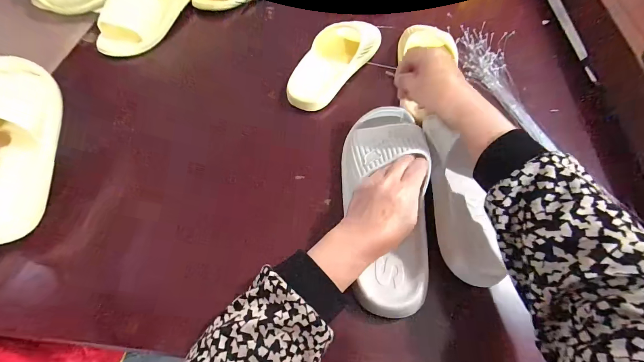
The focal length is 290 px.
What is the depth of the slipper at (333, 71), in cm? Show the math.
Opposite edges: (367, 22), (290, 104)
Real size parallel to the image plane ~ 19.8 cm
Apparent size = sqrt((367 - 290)**2 + (104 - 22)**2) = 112 px
Depth = focal length * real size / apparent size = 290 * 19.8 / 112 = 51.3 cm
